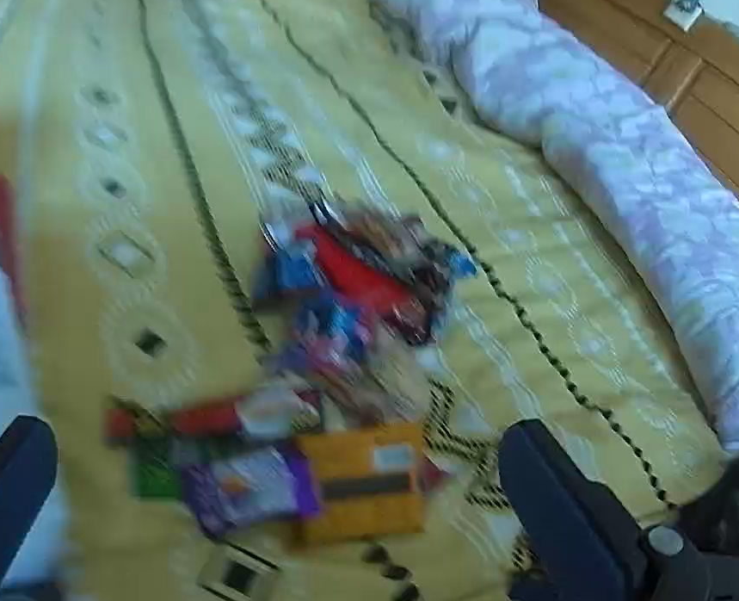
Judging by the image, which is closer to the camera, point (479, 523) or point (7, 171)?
point (479, 523)

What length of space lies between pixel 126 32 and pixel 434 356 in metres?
0.74

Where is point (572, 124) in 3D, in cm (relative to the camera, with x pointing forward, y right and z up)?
(83.2, 36.1, 29.4)

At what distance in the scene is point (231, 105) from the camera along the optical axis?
27.52 inches

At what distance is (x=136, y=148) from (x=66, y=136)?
82mm

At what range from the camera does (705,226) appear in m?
0.71

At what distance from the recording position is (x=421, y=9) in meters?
1.05

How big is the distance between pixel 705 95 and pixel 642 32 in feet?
0.84

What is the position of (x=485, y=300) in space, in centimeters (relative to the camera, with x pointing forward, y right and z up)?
(61.1, 13.7, -0.1)

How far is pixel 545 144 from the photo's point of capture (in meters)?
0.87

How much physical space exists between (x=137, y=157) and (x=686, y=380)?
2.492 feet

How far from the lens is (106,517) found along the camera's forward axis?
26.1 cm

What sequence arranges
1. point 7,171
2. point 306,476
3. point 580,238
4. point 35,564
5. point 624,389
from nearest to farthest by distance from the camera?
point 35,564 → point 306,476 → point 7,171 → point 624,389 → point 580,238

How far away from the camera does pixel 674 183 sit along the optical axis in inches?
30.37

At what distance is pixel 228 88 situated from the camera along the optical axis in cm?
73.7

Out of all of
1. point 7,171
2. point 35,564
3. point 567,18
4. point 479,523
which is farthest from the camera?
point 567,18

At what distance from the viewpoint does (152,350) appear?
367 millimetres

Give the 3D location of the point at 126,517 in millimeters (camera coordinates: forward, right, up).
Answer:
(267, -137, -130)

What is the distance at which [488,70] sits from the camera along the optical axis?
954mm

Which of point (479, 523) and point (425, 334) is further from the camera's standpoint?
point (425, 334)

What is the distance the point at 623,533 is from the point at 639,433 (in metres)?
0.54

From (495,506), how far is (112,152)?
51.0 centimetres

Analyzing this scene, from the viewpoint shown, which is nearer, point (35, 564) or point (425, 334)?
point (35, 564)
